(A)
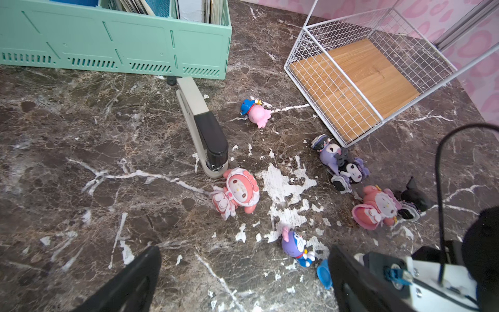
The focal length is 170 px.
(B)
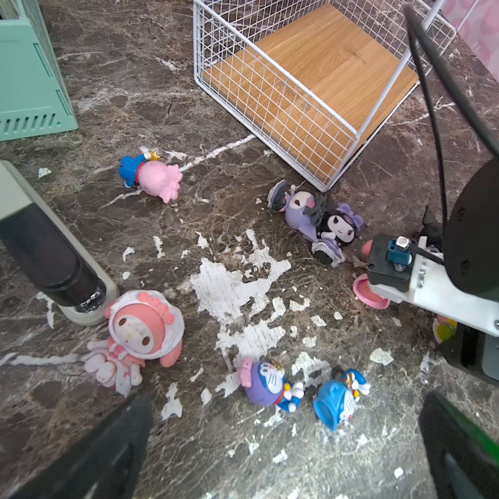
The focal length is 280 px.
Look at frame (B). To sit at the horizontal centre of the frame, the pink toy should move right.
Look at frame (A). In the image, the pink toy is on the right.
